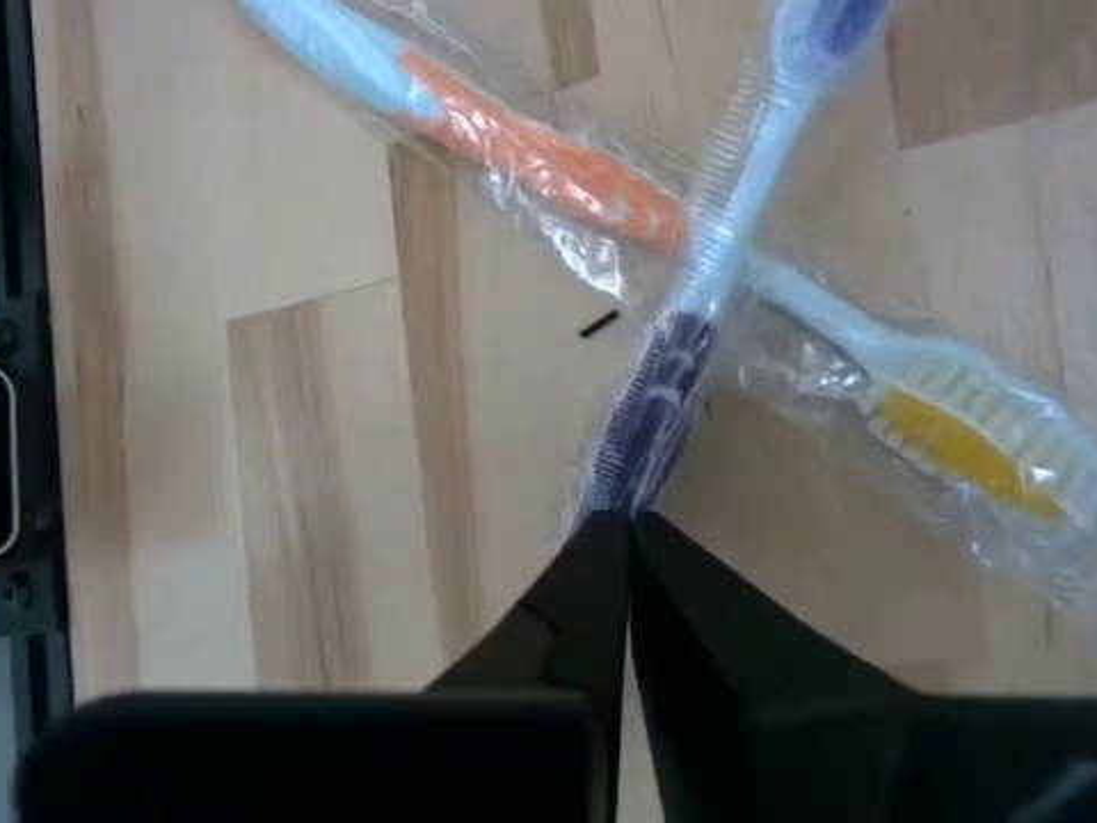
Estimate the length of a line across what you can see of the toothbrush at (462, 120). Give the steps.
Actual size ≈ 1.1 cm
Edge pixels: (447, 147), (479, 91)
Size in pixels = √((479 − 447)² + (147 − 91)²) = 64 px
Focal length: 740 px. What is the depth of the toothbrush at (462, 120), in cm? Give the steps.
Distance from the camera = focal length × actual size ÷ size in pixels = 740 × 1.1 ÷ 64 = 12.7 cm
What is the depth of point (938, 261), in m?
0.11
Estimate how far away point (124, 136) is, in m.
0.17
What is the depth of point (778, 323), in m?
0.11
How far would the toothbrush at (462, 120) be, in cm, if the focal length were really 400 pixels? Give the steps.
Distance from the camera = focal length × actual size ÷ size in pixels = 400 × 1.1 ÷ 64 = 6.9 cm
